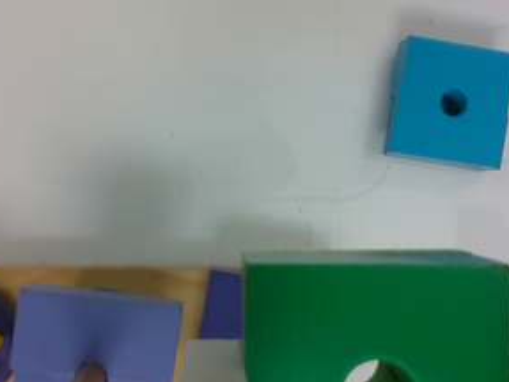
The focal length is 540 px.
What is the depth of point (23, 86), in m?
0.34
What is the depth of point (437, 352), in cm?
10.7
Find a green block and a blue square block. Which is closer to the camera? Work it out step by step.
Green block: pixel (426, 313), depth ≈ 10.6 cm
Blue square block: pixel (449, 93), depth ≈ 33.2 cm
Depths: 10.6 < 33.2
Closer to the camera: green block
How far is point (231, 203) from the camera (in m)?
0.35
